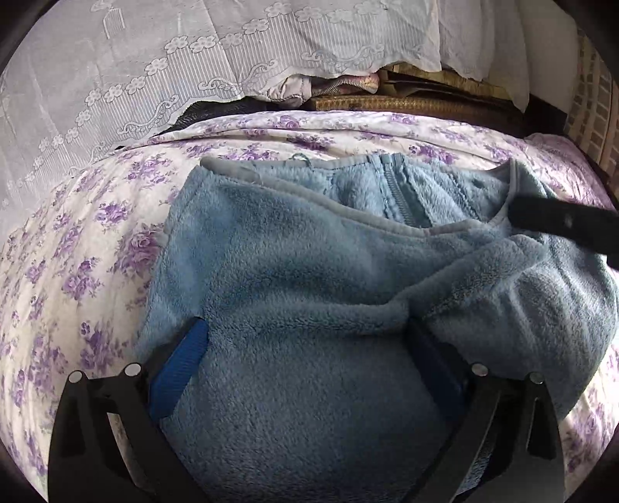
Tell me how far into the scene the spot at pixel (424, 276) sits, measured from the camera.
114 millimetres.
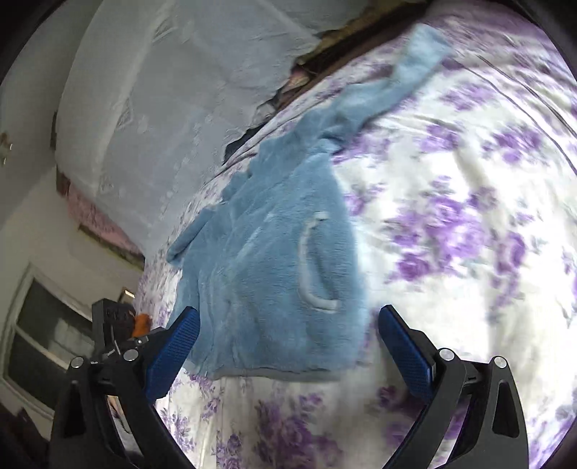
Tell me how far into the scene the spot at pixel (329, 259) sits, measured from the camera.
146 millimetres.
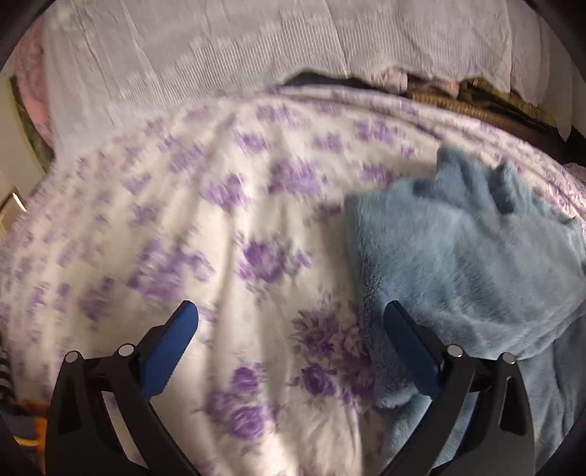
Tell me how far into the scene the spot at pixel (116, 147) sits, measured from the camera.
400 millimetres.
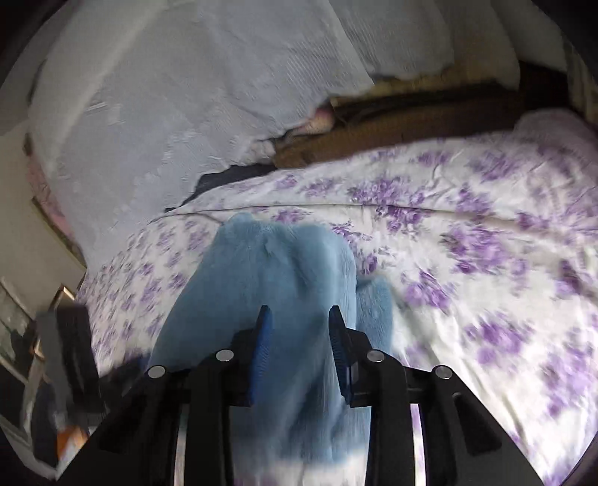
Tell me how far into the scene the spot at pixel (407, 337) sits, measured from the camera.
169 millimetres.
